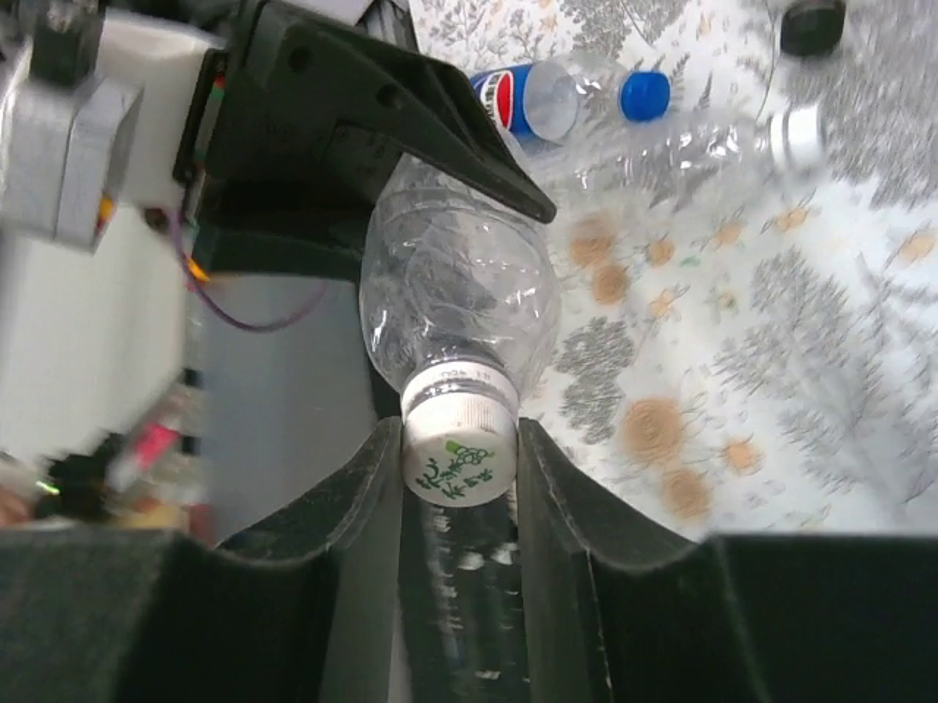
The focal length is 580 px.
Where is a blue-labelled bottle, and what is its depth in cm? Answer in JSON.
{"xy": [545, 98], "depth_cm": 41.7}
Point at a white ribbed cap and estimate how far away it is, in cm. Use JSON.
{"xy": [460, 435], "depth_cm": 13.6}
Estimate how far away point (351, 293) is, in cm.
61.7
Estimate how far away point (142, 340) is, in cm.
257.5
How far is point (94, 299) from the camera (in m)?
2.51
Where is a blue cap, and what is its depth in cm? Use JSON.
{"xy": [642, 98], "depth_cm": 36.0}
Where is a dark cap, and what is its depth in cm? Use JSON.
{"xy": [812, 22], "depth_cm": 30.2}
